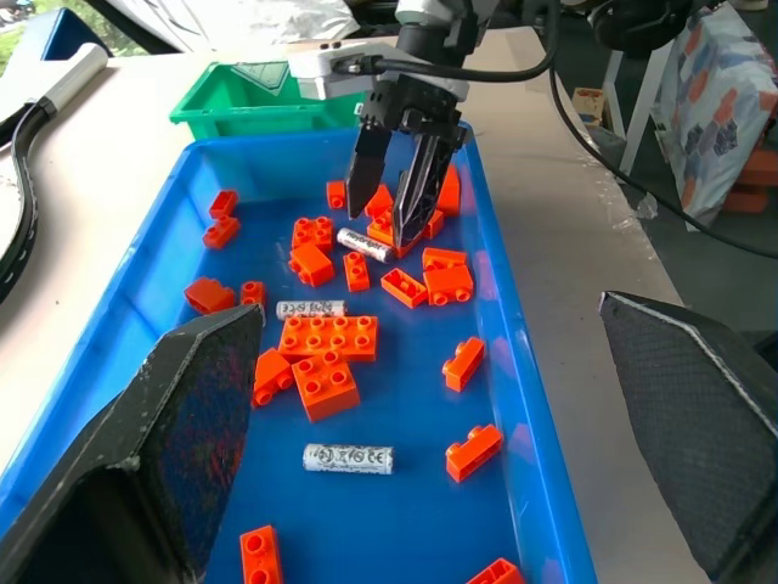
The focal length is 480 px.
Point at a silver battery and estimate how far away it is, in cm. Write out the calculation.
Pixel: (320, 456)
Endpoints: (303, 457), (393, 460)
Size in the image = √((393 − 303)² + (460 − 457)²) = 90 px
Actual size ≈ 4.5 cm
Distance = focal length × actual size ÷ size in the image = 480 × 4.5 ÷ 90 = 24.0 cm
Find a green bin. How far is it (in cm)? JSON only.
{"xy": [241, 97], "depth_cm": 46.4}
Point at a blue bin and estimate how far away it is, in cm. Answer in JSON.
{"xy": [406, 526], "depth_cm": 22.2}
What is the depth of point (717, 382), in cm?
6.5
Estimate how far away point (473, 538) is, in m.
0.216
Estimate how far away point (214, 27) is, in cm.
80.9
